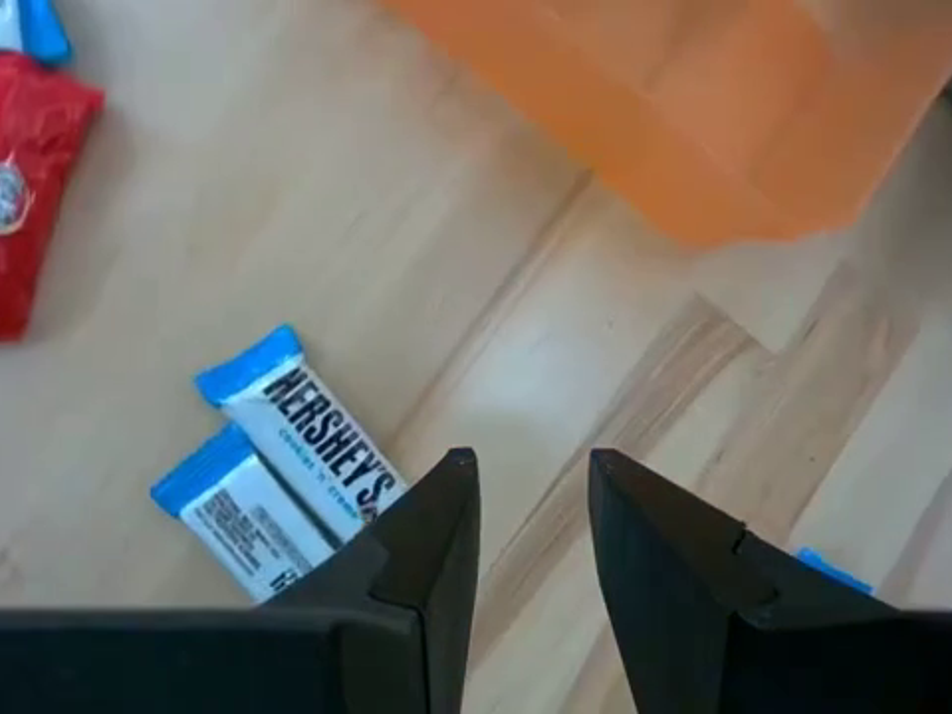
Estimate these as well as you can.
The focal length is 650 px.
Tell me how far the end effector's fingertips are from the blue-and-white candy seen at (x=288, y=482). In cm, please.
Estimated at 12.0 cm.
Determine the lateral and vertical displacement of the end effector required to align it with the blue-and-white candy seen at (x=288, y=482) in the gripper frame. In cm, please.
Move 7.1 cm to the left and 5.1 cm down.
